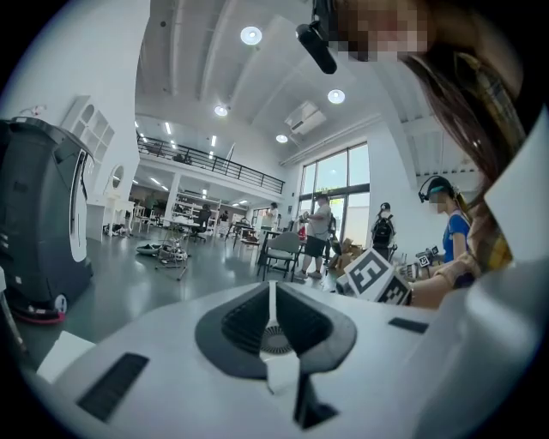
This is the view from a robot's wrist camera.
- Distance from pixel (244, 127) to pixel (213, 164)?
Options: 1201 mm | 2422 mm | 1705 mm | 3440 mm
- 2422 mm
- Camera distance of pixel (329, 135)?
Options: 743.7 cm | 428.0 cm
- 428.0 cm
